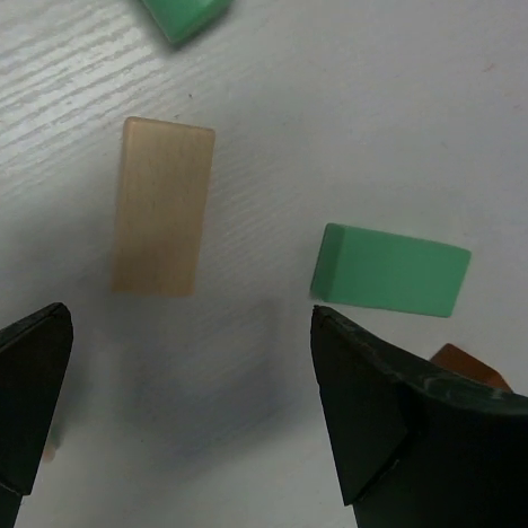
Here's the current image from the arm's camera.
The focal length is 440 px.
Taking the brown block located at [166, 163] as reference, the mint green block located at [367, 267] appears on the right side in the photo.
The answer for where the brown block located at [166, 163] is vertically in the image relative to the mint green block located at [367, 267] is up.
